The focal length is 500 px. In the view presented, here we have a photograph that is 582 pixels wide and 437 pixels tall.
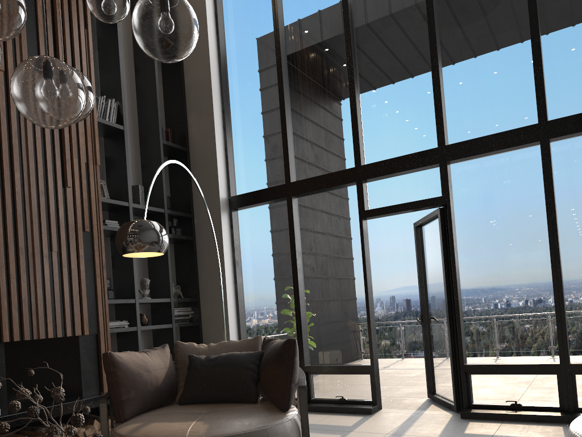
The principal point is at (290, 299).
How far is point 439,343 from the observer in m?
5.19

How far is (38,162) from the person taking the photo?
4255 millimetres

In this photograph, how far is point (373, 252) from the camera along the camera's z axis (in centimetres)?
2344

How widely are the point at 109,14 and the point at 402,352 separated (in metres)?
8.61

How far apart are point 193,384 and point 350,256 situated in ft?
7.53

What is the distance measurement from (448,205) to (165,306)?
10.6ft

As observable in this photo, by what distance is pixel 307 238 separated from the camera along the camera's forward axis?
558 centimetres

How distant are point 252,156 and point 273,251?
3.89ft

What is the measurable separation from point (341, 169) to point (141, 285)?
8.33ft

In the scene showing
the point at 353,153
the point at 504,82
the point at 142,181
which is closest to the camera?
the point at 504,82

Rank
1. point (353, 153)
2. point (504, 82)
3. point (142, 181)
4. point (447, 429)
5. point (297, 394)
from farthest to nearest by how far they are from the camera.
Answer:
point (142, 181) > point (353, 153) > point (504, 82) > point (447, 429) > point (297, 394)

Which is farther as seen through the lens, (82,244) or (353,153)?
(353,153)

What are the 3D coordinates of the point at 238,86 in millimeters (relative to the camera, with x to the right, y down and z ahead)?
(-632, -2591, 6047)

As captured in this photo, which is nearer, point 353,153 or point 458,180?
point 458,180

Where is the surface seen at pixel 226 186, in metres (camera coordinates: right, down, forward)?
(-0.78, -1.36, 6.01)

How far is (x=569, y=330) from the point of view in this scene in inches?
167

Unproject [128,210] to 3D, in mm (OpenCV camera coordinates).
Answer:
(-1725, -939, 5271)

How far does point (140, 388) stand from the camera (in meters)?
3.59

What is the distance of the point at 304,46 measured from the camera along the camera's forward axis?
18.2 ft

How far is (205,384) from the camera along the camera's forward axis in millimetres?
3827

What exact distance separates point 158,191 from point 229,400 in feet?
9.86

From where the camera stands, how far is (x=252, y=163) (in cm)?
596

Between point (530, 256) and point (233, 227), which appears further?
point (233, 227)
